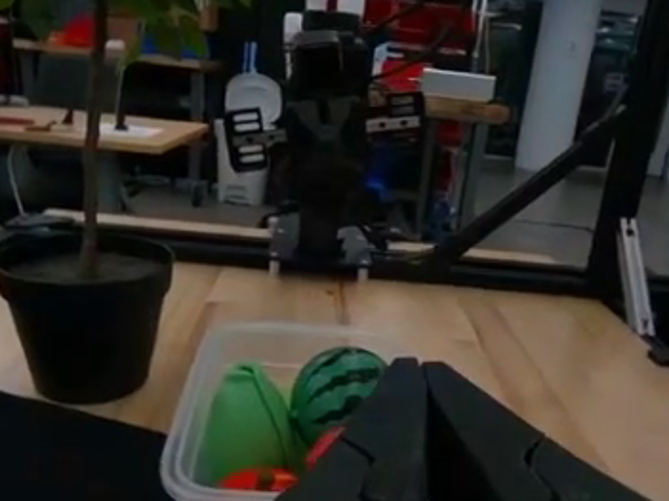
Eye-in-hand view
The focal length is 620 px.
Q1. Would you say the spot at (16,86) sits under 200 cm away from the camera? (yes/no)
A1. no

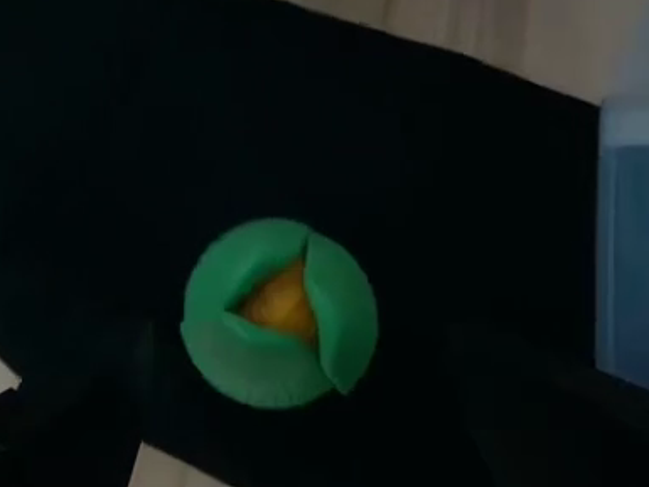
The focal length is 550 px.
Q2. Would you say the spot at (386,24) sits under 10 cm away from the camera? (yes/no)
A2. no

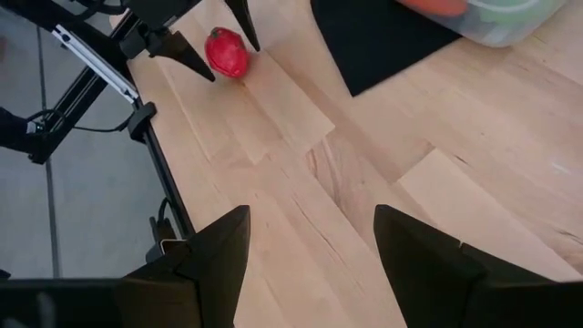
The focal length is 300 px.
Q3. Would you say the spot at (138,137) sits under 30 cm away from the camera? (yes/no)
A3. no

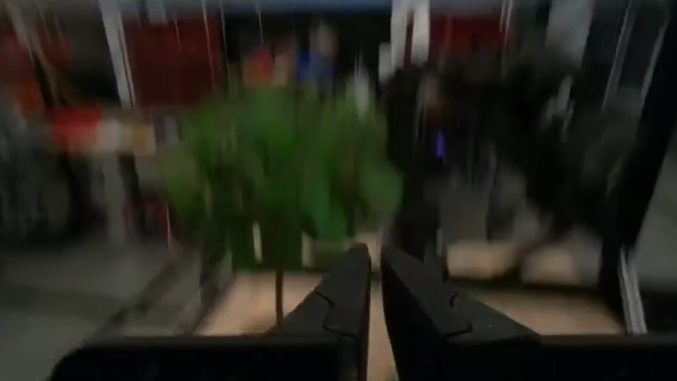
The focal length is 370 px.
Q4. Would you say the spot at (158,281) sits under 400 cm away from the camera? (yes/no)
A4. yes

